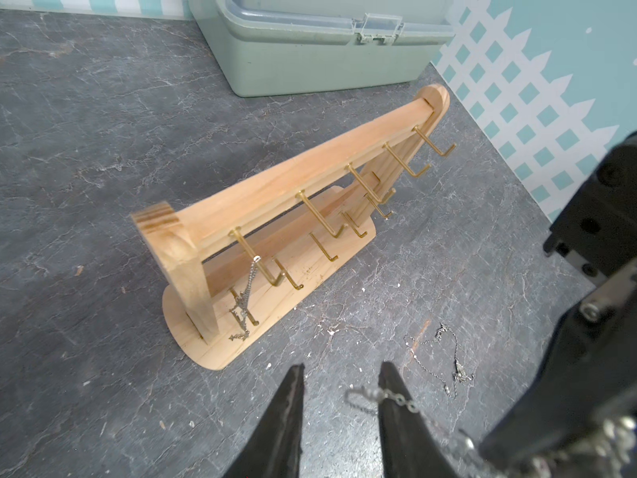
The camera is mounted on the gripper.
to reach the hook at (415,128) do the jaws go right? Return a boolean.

true

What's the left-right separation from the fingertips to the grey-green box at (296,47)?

left 5.7 centimetres

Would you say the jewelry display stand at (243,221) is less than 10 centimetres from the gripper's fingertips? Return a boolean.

true

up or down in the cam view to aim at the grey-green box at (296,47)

up

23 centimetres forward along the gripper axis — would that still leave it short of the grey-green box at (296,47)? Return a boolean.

true

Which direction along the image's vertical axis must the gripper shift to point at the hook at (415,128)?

up

